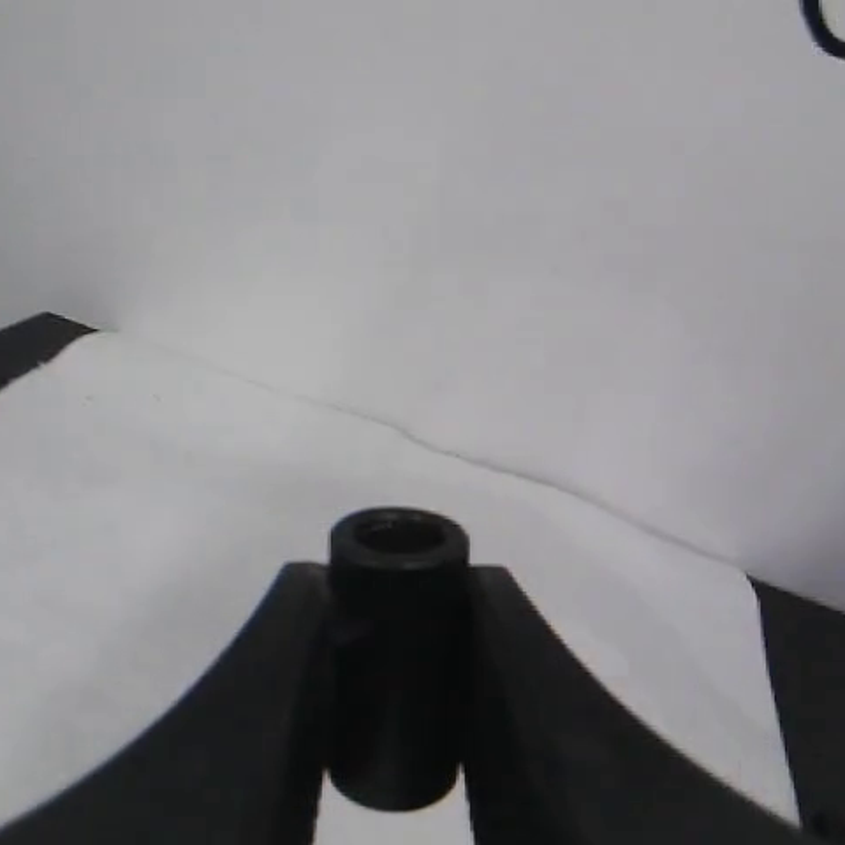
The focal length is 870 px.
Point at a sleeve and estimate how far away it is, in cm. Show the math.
Location: (396, 676)
Edges: (400, 507), (403, 810)
Size in the image = sqrt((403 - 400)**2 + (810 - 507)**2) = 303 px
Physical size ~ 3.6 cm
Depth = focal length * physical size / size in the image = 870 * 3.6 / 303 = 10.3 cm
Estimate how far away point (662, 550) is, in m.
0.71
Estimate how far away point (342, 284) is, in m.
0.70
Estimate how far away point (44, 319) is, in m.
0.80
